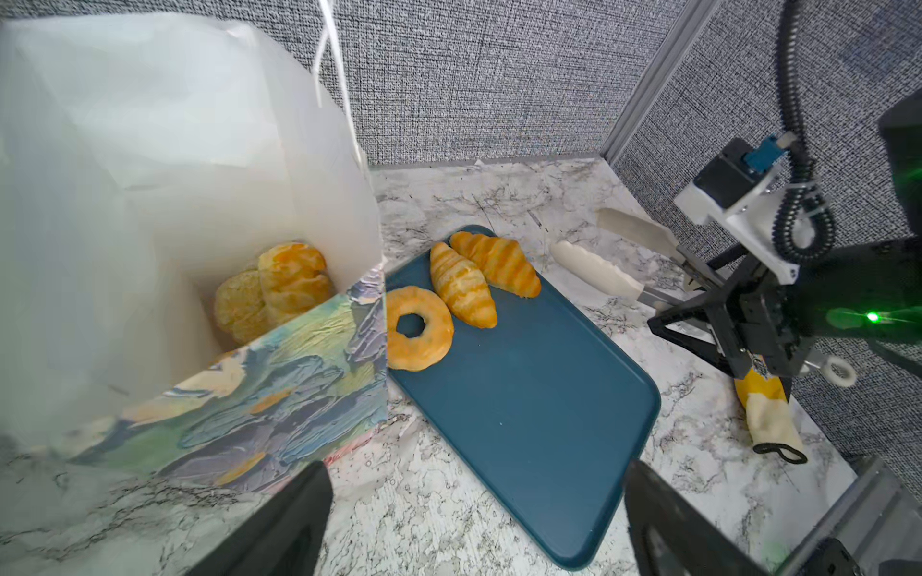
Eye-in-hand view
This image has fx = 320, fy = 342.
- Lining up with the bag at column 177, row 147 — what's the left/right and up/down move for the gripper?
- left: 21.5 cm, then up: 7.3 cm
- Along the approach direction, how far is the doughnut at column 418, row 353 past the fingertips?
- about 24.6 cm
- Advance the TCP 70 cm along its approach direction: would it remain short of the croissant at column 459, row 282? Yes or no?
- no
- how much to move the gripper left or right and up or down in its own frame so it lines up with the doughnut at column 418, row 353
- left: 6.2 cm, then down: 13.7 cm
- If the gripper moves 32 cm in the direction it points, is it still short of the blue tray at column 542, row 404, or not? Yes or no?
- no
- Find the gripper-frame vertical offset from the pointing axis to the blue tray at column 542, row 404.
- down: 21.1 cm
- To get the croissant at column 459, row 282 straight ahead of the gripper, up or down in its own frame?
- down
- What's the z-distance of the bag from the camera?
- about 23.6 cm
